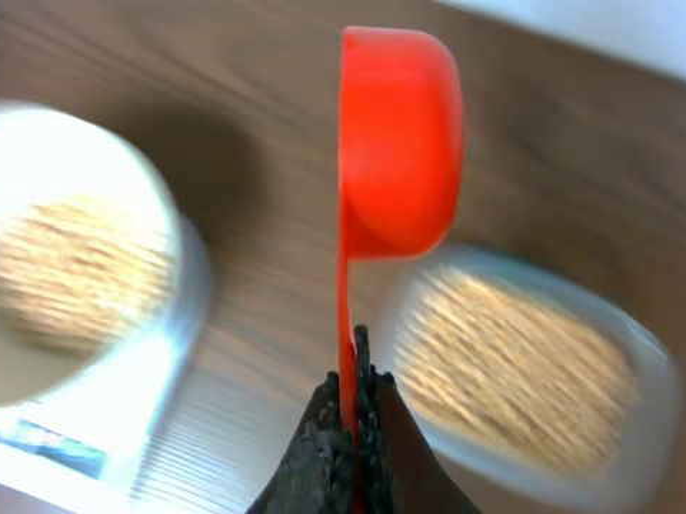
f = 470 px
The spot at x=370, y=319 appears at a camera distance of 14 in.
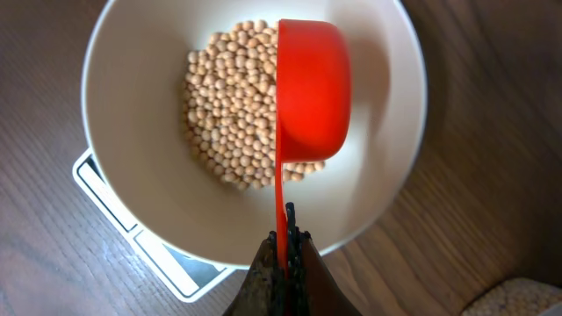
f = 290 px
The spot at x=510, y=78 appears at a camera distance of 9 in.
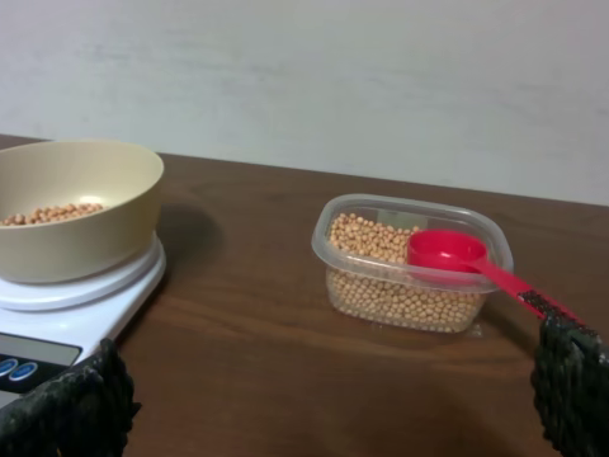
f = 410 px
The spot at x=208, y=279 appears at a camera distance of 16 in.
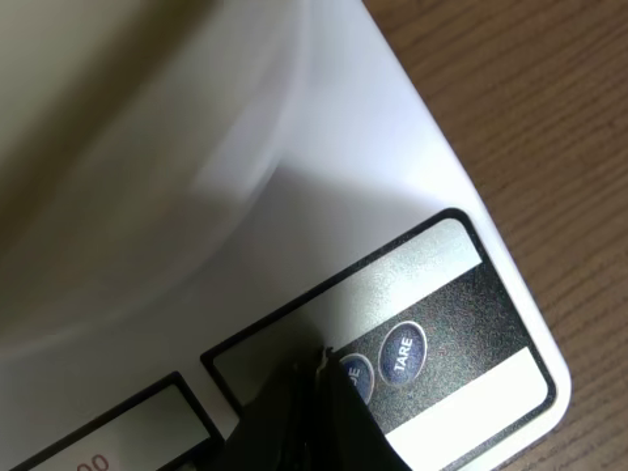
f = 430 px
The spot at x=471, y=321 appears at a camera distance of 4 in.
